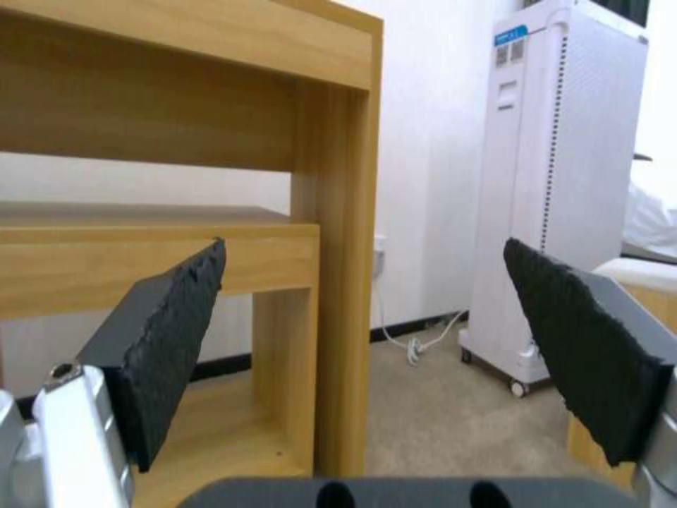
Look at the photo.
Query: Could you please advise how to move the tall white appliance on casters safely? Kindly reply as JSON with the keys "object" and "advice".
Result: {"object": "tall white appliance on casters", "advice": "Switch it off and unplug it if it is connected, keep any cord clear of the wheels, then roll it slowly while keeping it upright."}
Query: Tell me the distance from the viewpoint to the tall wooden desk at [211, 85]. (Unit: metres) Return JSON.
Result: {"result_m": 0.787}
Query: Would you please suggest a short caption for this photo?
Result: Gripper facing wooden furniture and white appliance
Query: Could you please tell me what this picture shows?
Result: The picture shows a gripper's two dark-padded fingers in front of light wooden furniture, with a tall white wheeled appliance and a white cord by the wall behind.
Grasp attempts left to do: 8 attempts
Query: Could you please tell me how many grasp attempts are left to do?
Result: There are 8 grasp attempts left to do.
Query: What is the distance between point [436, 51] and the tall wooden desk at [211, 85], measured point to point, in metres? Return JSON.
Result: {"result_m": 1.124}
